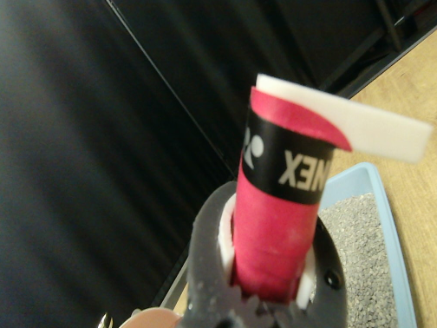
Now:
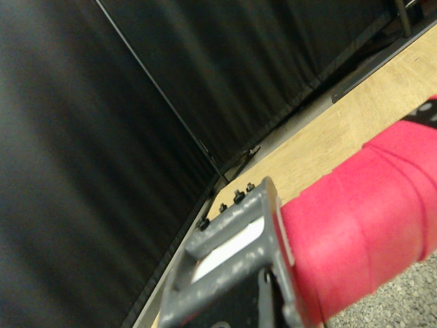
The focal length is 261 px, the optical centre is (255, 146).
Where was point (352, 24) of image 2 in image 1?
[349, 38]
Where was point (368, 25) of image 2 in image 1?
[364, 38]
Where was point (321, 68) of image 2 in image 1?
[321, 78]
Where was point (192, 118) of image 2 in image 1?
[206, 127]
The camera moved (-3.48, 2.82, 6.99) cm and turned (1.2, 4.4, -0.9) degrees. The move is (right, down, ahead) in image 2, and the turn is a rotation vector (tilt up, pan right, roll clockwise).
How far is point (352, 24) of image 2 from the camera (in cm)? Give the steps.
Same point in image 1: (349, 38)
Lens distortion: small
With the camera's turn undone = (349, 38) rotated by (-1.2, -4.4, 0.9) degrees = (328, 48)
Shift in x = 328 − 352 = -24 px
Pixels from centre = 328 − 255 = 73 px
Depth = (focal length × move right − pixels from centre × move ahead) / shift = (261 × (-3.48) − 73 × 6.99) / (-24) = (-908.28 − 510.27) / (-24) = -1418.55 / (-24) = 59.1 cm
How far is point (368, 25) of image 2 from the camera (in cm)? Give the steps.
Same point in image 1: (364, 38)
Lens distortion: small
With the camera's turn undone = (364, 38) rotated by (-1.2, -4.4, 0.9) degrees = (342, 49)
Shift in x = 342 − 368 = -26 px
Pixels from centre = 342 − 255 = 87 px
Depth = (focal length × move right − pixels from centre × move ahead) / shift = (261 × (-3.48) − 87 × 6.99) / (-26) = (-908.28 − 608.13) / (-26) = -1516.41 / (-26) = 58.3 cm
